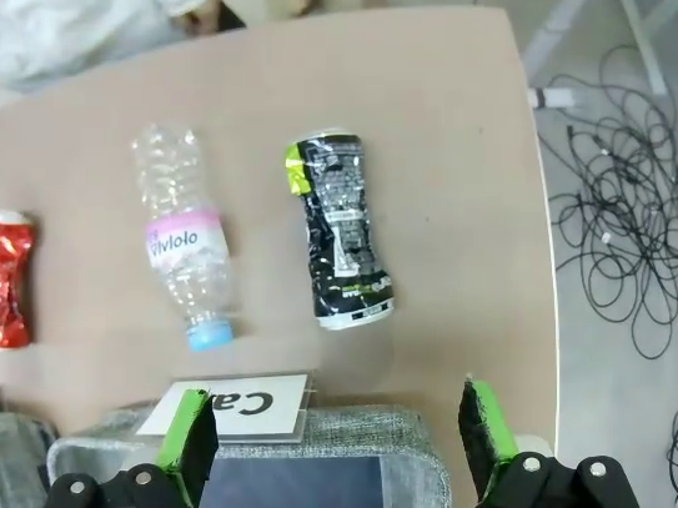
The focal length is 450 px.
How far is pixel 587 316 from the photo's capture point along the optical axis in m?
1.128

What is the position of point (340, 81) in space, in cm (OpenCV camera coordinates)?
(0.2, -13.9, 34.7)

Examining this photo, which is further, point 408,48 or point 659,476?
point 659,476

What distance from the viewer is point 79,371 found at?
0.349 metres

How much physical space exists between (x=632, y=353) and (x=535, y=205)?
1.100 metres

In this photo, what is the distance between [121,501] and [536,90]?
4.517 ft

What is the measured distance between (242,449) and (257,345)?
99 millimetres

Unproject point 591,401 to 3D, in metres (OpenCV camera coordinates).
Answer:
(0.725, 0.411, 1.107)

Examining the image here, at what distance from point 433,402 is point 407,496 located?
0.073 m

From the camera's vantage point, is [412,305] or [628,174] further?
[628,174]

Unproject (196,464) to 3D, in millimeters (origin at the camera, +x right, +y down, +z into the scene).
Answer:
(-38, 56, 107)

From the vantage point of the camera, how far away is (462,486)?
0.312 metres

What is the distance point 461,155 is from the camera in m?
0.334

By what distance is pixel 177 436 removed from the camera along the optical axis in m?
0.105

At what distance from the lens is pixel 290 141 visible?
1.136 ft

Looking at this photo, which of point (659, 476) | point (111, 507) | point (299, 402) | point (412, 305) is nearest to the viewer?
point (111, 507)

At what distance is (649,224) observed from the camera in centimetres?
112.9

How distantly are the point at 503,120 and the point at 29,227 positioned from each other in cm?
41.6

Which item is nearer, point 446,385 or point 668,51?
point 446,385

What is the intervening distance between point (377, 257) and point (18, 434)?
1.140ft

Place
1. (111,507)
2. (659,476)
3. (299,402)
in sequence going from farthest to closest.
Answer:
(659,476) > (299,402) > (111,507)

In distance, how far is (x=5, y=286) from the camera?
0.322 m

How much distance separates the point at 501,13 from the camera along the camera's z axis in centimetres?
34.0
